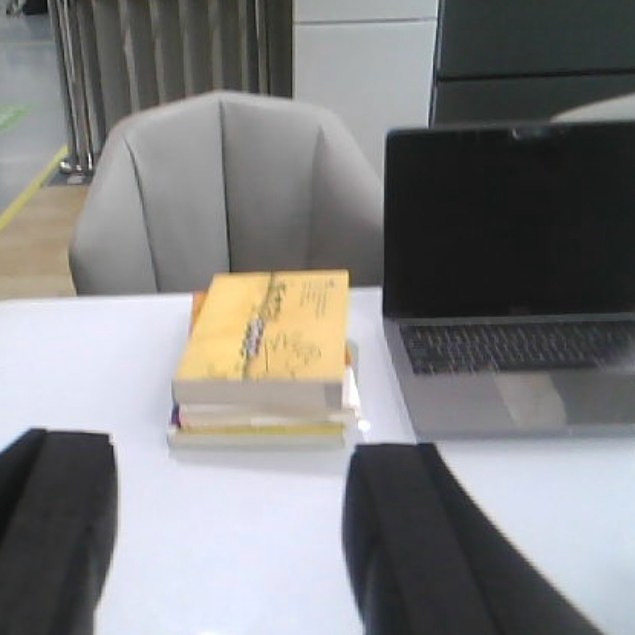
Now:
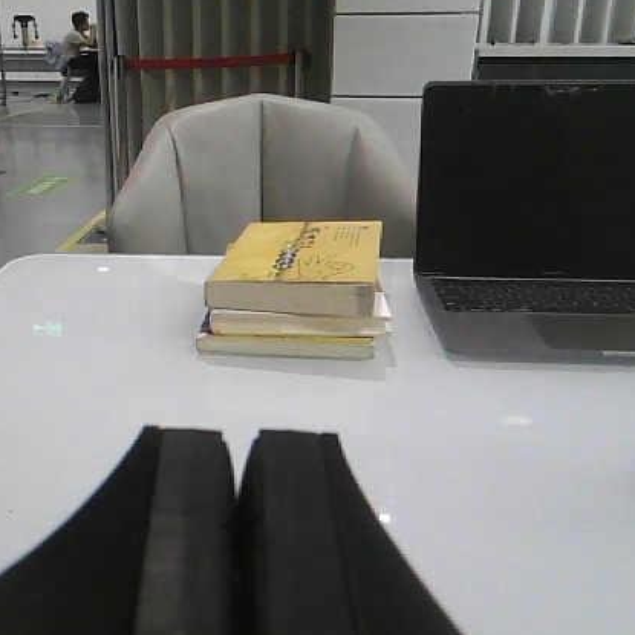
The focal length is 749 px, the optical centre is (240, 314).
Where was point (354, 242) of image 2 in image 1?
[320, 309]
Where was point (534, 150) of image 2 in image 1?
[500, 193]
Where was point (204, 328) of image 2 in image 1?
[174, 419]
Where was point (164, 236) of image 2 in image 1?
[129, 259]
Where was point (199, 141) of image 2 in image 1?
[158, 150]
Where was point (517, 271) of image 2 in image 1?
[485, 311]
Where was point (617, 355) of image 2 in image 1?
[580, 432]
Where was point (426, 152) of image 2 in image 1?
[390, 198]
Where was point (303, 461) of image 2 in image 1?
on the gripper
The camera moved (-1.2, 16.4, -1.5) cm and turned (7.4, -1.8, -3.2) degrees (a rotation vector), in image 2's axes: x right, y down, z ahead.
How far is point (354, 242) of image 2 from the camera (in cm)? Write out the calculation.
Match in image 1: (320, 309)
Lens distortion: small
With the camera's turn undone = (320, 309) rotated by (-7.4, 1.8, 3.2) degrees = (342, 412)
Disparity in y = 412 − 242 = 170 px
Pixels from centre = 412 − 314 = 98 px
Depth = (focal length × move down − pixels from centre × move ahead) / disparity = (749 × 16.4 − 98 × (-1.5)) / 170 = (12283.6 − (-147)) / 170 = 12430.6 / 170 = 73.1 cm
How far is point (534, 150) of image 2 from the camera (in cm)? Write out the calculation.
Match in image 1: (500, 193)
Lens distortion: small
With the camera's turn undone = (500, 193) rotated by (-7.4, 1.8, 3.2) degrees = (527, 305)
Disparity in y = 305 − 150 = 155 px
Pixels from centre = 305 − 314 = -9 px
Depth = (focal length × move down − pixels from centre × move ahead) / disparity = (749 × 16.4 − (-9) × (-1.5)) / 155 = (12283.6 − 13.5) / 155 = 12270.1 / 155 = 79.2 cm
